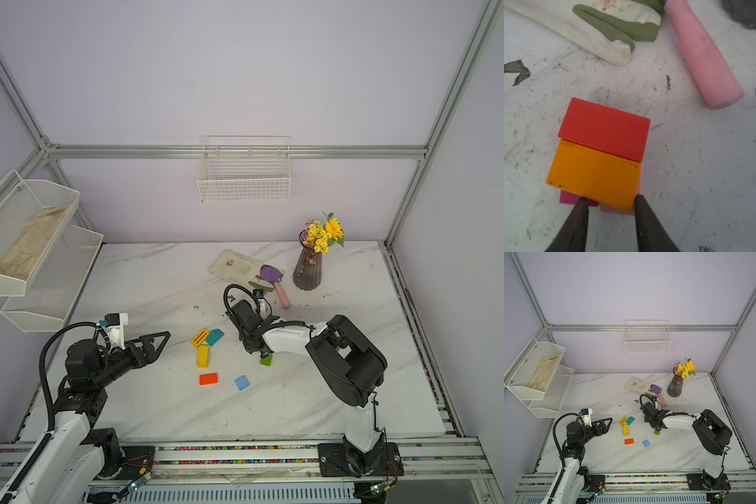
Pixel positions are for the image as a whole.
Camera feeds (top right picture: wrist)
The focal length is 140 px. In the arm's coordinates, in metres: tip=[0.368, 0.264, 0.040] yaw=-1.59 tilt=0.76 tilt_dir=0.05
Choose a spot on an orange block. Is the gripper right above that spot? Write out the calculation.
Orange block: pixel (593, 174)
Spot straight below the gripper: (608, 202)
Offset right in the picture ≈ -0.009 m
Offset up in the picture ≈ 0.018 m
Picture right, in the arm's axes = (cos(yaw), sin(yaw)) = (cos(-1.59), sin(-1.59)) = (-0.019, -1.000)
Picture up, in the arm's axes = (-sin(yaw), cos(yaw)) = (1.000, -0.019)
Move = offset right × picture right + offset up × picture up = -0.009 × (-0.019, -1.000) + 0.018 × (1.000, -0.019) = (0.018, 0.009) m
Target = tip + move = (0.368, 0.264) + (0.018, 0.009) = (0.386, 0.273) m
Length of the move = √(0.018² + 0.009²) = 0.02012 m
Lined up (within 0.02 m)? 0.02012 ≥ 0.02, so no
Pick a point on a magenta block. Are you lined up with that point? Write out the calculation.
Magenta block: pixel (568, 198)
Spot straight below the gripper: (608, 202)
Offset right in the picture ≈ -0.029 m
Offset up in the picture ≈ 0.001 m
Picture right, in the arm's axes = (cos(yaw), sin(yaw)) = (cos(-1.59), sin(-1.59)) = (-0.019, -1.000)
Picture up, in the arm's axes = (-sin(yaw), cos(yaw)) = (1.000, -0.019)
Move = offset right × picture right + offset up × picture up = -0.029 × (-0.019, -1.000) + 0.001 × (1.000, -0.019) = (0.002, 0.029) m
Target = tip + move = (0.368, 0.264) + (0.002, 0.029) = (0.370, 0.293) m
Length of the move = √(0.002² + 0.029²) = 0.029 m
Lined up (within 0.02 m)? 0.029 ≥ 0.02, so no
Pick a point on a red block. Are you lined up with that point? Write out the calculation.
Red block: pixel (603, 128)
Spot straight below the gripper: (608, 202)
Offset right in the picture ≈ -0.003 m
Offset up in the picture ≈ 0.046 m
Picture right, in the arm's axes = (cos(yaw), sin(yaw)) = (cos(-1.59), sin(-1.59)) = (-0.019, -1.000)
Picture up, in the arm's axes = (-sin(yaw), cos(yaw)) = (1.000, -0.019)
Move = offset right × picture right + offset up × picture up = -0.003 × (-0.019, -1.000) + 0.046 × (1.000, -0.019) = (0.046, 0.002) m
Target = tip + move = (0.368, 0.264) + (0.046, 0.002) = (0.414, 0.266) m
Length of the move = √(0.046² + 0.002²) = 0.046 m
Lined up (within 0.02 m)? 0.046 ≥ 0.02, so no
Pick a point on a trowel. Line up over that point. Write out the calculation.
Trowel: pixel (703, 58)
Spot straight below the gripper: (608, 202)
Offset right in the picture ≈ 0.079 m
Offset up in the picture ≈ 0.101 m
Picture right, in the arm's axes = (cos(yaw), sin(yaw)) = (cos(-1.59), sin(-1.59)) = (-0.019, -1.000)
Picture up, in the arm's axes = (-sin(yaw), cos(yaw)) = (1.000, -0.019)
Move = offset right × picture right + offset up × picture up = 0.079 × (-0.019, -1.000) + 0.101 × (1.000, -0.019) = (0.099, -0.081) m
Target = tip + move = (0.368, 0.264) + (0.099, -0.081) = (0.467, 0.183) m
Length of the move = √(0.099² + (-0.081)²) = 0.128 m
Lined up before moving (within 0.02 m)? 0.128 ≥ 0.02, so no
